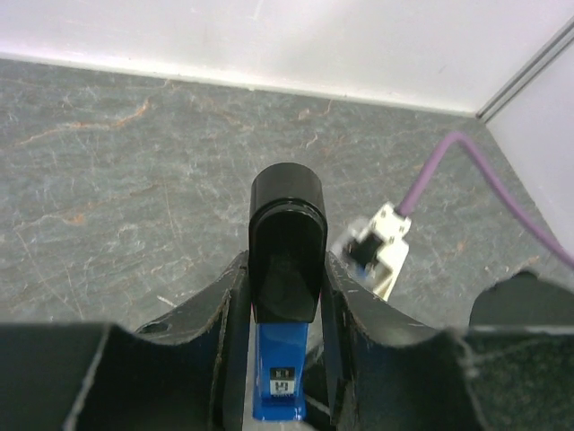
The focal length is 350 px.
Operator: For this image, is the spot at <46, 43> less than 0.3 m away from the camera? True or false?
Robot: false
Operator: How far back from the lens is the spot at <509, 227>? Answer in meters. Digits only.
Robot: 0.674
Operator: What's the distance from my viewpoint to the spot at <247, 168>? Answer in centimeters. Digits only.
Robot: 53.6
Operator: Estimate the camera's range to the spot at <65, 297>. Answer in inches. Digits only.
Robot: 14.4
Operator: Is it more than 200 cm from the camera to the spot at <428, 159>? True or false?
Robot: false
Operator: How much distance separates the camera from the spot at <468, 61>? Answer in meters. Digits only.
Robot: 0.734
